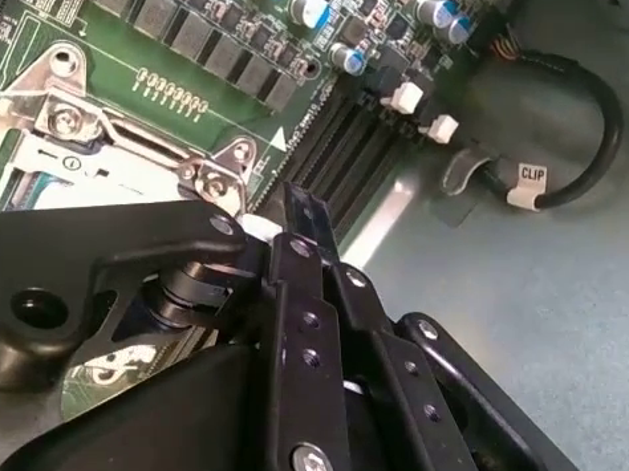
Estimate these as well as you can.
Along the viewing direction, how far away is the surface at (x=63, y=242)?
(A) 11.6 centimeters
(B) 7.8 centimeters
(B) 7.8 centimeters
How far away from the viewer does the surface at (x=502, y=35) sit?
(A) 33.1 centimeters
(B) 121.6 centimeters
(C) 63.5 centimeters
(D) 17.3 centimeters
(D) 17.3 centimeters
Is the surface at (x=627, y=271) farther from the camera than the surface at (x=74, y=250), or is it the other way around?
(A) the surface at (x=74, y=250)
(B) the surface at (x=627, y=271)
(B) the surface at (x=627, y=271)
Out of the surface at (x=605, y=462) and the surface at (x=130, y=409), which one is the farther away?
(A) the surface at (x=605, y=462)
(B) the surface at (x=130, y=409)
(A) the surface at (x=605, y=462)
So how far away from us is the surface at (x=291, y=86) in this picture?
(A) 9.9 centimeters
(B) 15.0 centimeters
(C) 6.5 centimeters
(B) 15.0 centimeters
